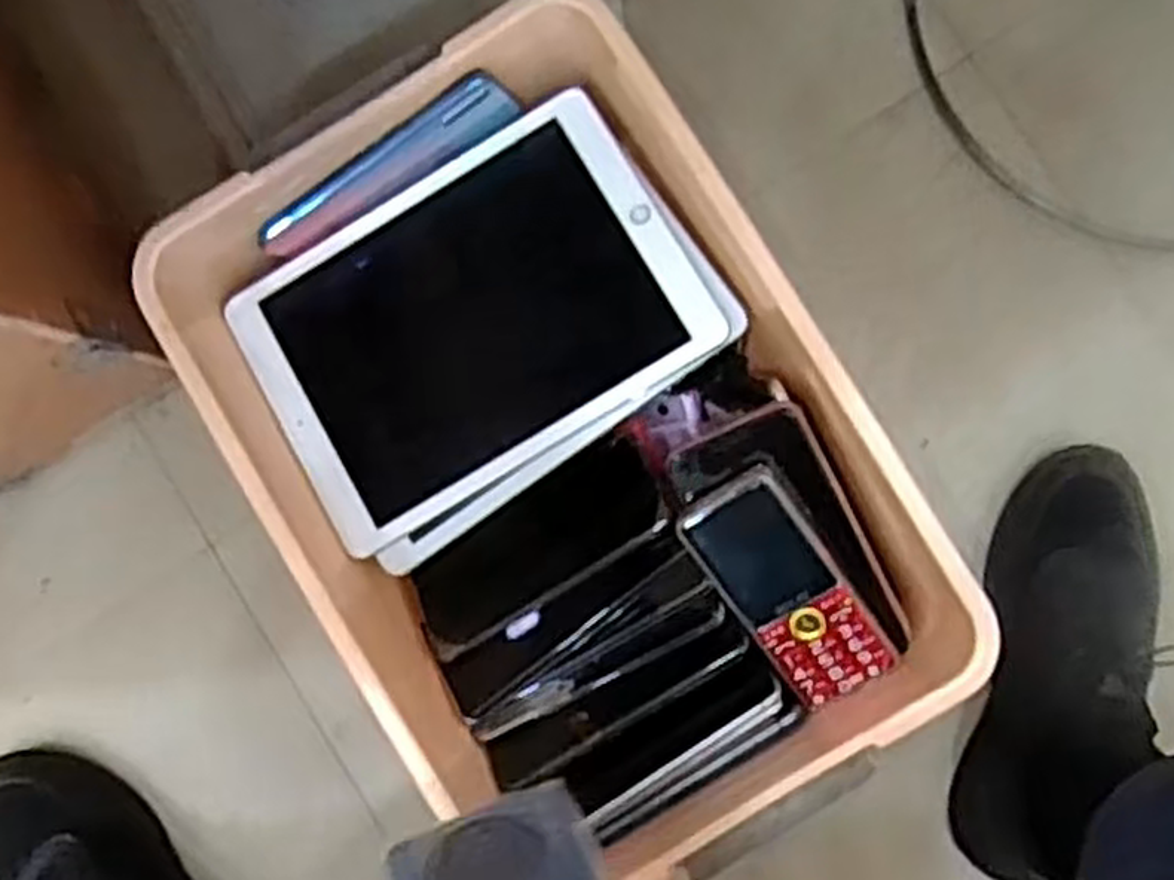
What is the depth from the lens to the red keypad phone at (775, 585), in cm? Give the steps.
Edges: (718, 487), (854, 690)
True size across the line of sight ~ 12.6 cm
Size in the image = sqrt((854 - 718)**2 + (690 - 487)**2) = 244 px
Focal length ~ 1100 px
Depth = focal length * true size / size in the image = 1100 * 12.6 / 244 = 56.8 cm
